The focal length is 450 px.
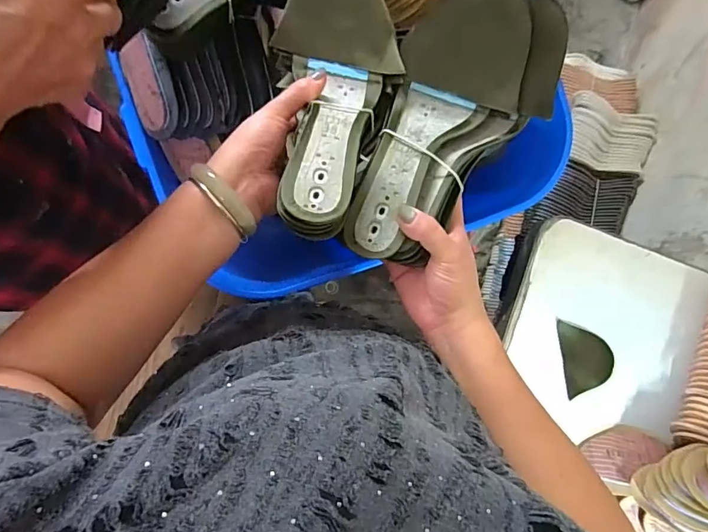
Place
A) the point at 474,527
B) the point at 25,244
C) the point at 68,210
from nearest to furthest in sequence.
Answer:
the point at 474,527
the point at 25,244
the point at 68,210

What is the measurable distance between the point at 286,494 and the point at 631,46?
1.896m

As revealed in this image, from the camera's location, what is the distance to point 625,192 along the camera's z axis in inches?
49.95

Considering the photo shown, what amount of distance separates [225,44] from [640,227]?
1.142 m

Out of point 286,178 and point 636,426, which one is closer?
point 286,178

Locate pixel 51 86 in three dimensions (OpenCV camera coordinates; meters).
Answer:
(-0.187, -0.109, 0.285)

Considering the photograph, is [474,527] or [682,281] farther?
[682,281]

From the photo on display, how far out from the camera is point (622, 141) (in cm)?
125.3

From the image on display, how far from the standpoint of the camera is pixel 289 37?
16.37 inches

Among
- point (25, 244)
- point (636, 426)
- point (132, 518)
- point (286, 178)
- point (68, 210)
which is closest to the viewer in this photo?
point (132, 518)

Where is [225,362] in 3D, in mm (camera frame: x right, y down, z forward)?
(-99, 76, 339)

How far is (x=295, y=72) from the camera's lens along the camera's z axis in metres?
0.422

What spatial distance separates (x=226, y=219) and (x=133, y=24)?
0.642ft

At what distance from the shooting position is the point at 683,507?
557 mm

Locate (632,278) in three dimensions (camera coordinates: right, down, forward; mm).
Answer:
(421, 22, 684)

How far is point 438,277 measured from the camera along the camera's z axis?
1.229 feet

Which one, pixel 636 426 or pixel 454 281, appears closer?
pixel 454 281

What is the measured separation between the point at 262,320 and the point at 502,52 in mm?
323

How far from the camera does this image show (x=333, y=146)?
0.371 meters

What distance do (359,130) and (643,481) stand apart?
614 millimetres

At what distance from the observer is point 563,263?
2.191 feet

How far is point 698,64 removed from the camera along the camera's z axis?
4.138 feet

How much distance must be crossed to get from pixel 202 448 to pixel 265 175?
10.15 inches
